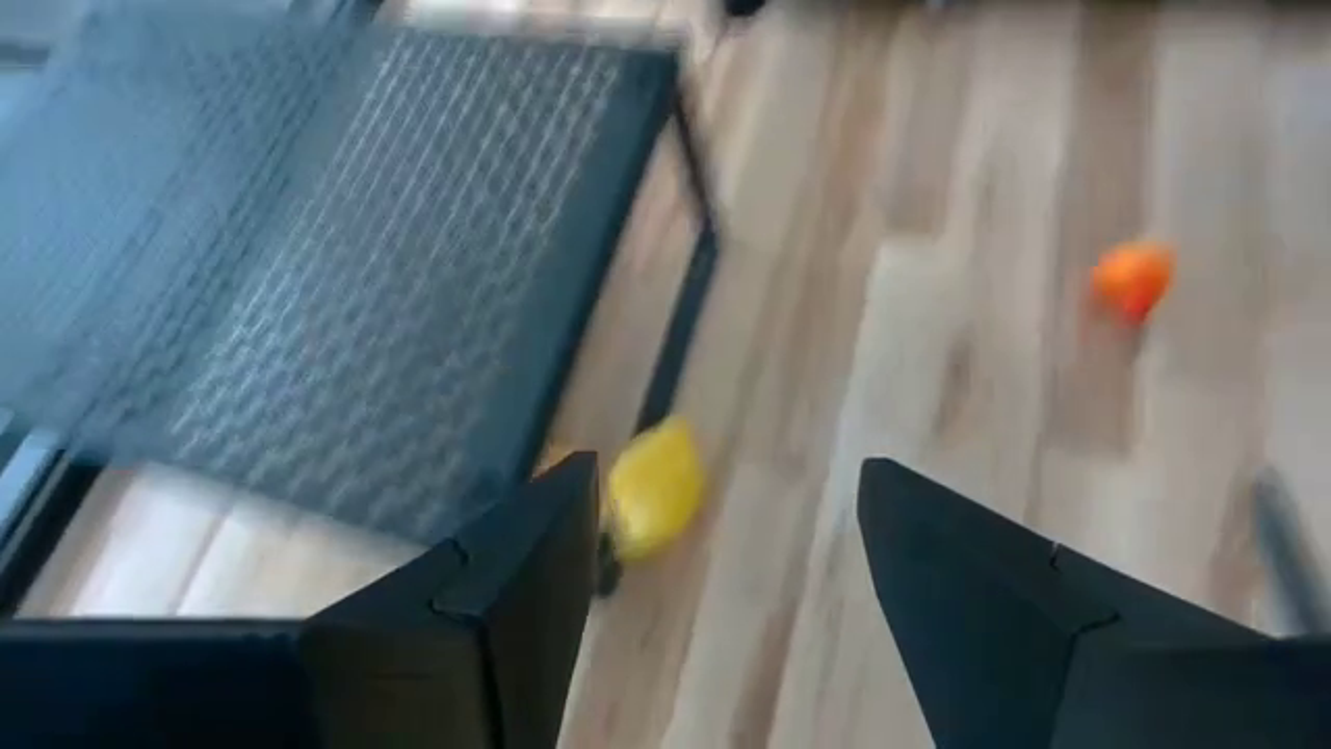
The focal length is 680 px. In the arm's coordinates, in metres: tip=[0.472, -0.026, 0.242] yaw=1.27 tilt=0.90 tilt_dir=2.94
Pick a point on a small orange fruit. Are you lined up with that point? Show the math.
Small orange fruit: pixel (1134, 269)
Spot straight below the gripper: (756, 677)
Offset right in the image ≈ 0.189 m
Offset up in the image ≈ 0.167 m
Image right, in the arm's axes = (cos(yaw), sin(yaw)) = (cos(1.27), sin(1.27)) = (0.296, 0.955)
Image up, in the arm's axes = (-sin(yaw), cos(yaw)) = (-0.955, 0.296)
Move = offset right × image right + offset up × image up = 0.189 × (0.296, 0.955) + 0.167 × (-0.955, 0.296) = (-0.104, 0.230) m
New position = tip + move = (0.472, -0.026) + (-0.104, 0.230) = (0.368, 0.204) m
Distance to move = √((-0.104)² + 0.230²) = 0.252 m
Lined up (within 0.02 m)? 0.252 ≥ 0.02, so no
